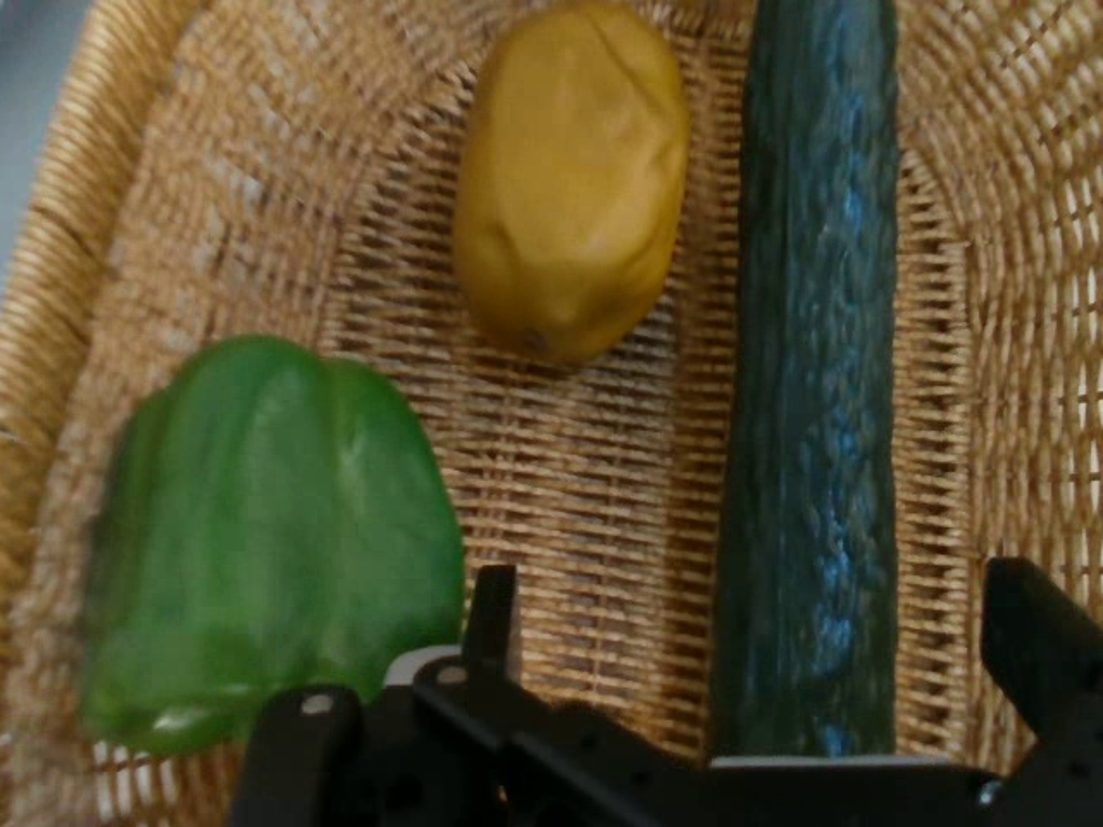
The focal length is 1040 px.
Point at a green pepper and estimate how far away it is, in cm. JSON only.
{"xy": [276, 533], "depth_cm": 19.0}
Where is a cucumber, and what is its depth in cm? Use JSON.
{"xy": [816, 379], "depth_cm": 22.7}
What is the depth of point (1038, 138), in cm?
28.0
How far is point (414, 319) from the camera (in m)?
0.281
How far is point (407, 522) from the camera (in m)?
0.204
